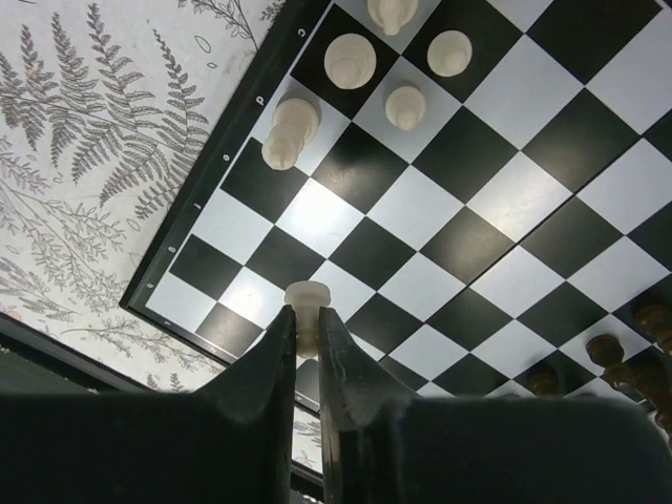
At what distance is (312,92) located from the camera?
0.19 metres

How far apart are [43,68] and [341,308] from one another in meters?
0.19

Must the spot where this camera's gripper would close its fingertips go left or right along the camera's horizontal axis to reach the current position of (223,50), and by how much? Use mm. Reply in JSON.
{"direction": "left", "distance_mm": 41}

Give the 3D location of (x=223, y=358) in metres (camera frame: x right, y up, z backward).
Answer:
(-0.070, -0.066, -0.277)

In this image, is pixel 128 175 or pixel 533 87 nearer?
pixel 533 87

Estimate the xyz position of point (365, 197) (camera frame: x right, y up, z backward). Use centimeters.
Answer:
(1.3, 2.5, -20.9)

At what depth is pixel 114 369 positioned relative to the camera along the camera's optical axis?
319mm

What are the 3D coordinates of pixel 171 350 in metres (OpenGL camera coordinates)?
(-0.112, -0.067, -0.302)

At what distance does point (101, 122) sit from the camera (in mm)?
220

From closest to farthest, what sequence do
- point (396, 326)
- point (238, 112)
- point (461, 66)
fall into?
point (461, 66) → point (238, 112) → point (396, 326)

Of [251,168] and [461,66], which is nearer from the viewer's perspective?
[461,66]

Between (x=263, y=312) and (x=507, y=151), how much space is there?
5.82 inches

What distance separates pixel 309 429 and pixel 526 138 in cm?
14.7

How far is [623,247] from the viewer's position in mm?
210

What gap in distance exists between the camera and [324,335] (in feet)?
0.36

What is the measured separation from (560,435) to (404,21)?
0.16 m

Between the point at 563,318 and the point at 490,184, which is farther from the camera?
the point at 563,318

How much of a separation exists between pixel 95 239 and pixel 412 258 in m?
0.18

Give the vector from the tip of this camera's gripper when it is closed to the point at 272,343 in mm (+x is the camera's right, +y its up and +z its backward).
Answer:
(-6, -1, 47)

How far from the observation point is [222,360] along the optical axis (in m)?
0.28

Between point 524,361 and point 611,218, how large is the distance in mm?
90

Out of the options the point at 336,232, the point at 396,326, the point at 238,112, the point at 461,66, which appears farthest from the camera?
the point at 396,326

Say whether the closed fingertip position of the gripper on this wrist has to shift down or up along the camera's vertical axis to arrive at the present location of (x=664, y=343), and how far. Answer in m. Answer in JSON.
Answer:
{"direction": "down", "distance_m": 0.021}

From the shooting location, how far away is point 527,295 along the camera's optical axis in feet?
0.75

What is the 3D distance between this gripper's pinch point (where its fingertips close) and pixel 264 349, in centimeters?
5.0

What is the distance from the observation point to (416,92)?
7.02 inches

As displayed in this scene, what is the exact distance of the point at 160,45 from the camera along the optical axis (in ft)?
0.65
